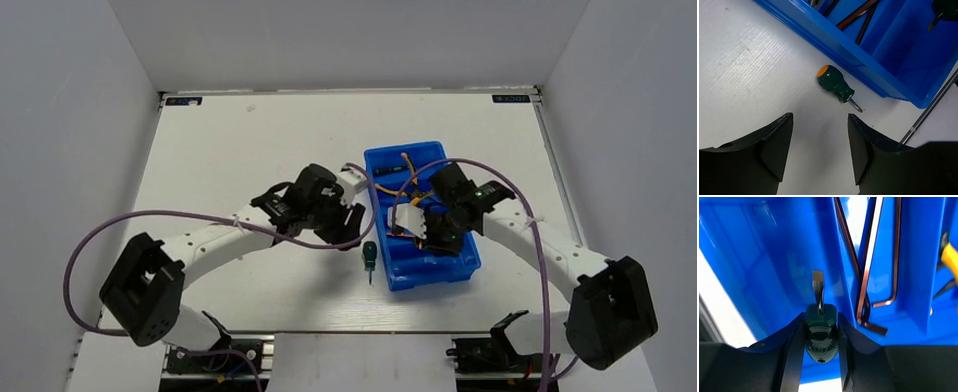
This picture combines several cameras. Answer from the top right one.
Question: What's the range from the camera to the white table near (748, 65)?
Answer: Estimated at 21 centimetres.

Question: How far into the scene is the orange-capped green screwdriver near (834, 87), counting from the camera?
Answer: Estimated at 22 centimetres.

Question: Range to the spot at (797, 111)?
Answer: It's about 24 centimetres away.

